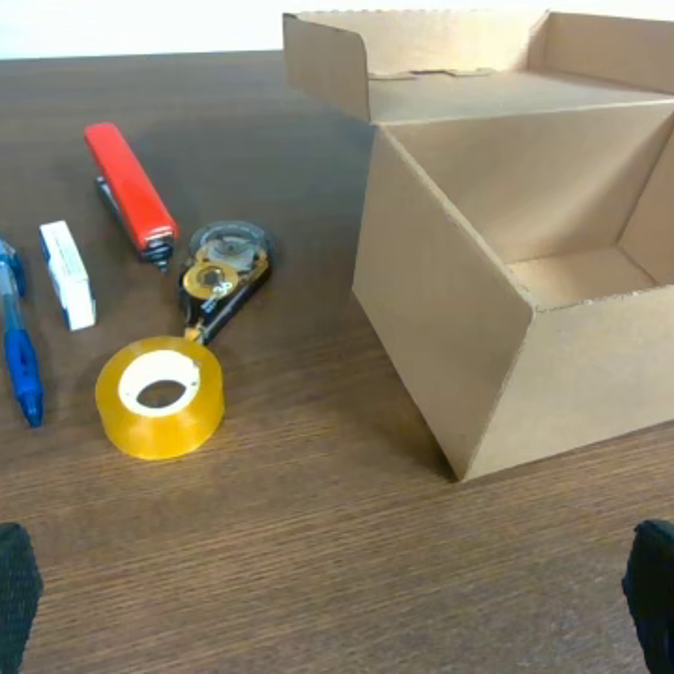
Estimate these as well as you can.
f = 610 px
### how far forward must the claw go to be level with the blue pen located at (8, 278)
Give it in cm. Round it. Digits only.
22

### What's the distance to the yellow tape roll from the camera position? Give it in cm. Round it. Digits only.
25

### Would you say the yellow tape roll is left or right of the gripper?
left

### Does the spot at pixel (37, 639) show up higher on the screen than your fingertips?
no

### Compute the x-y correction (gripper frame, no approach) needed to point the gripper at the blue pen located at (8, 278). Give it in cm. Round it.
left by 17 and down by 4

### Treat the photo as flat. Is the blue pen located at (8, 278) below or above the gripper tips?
above

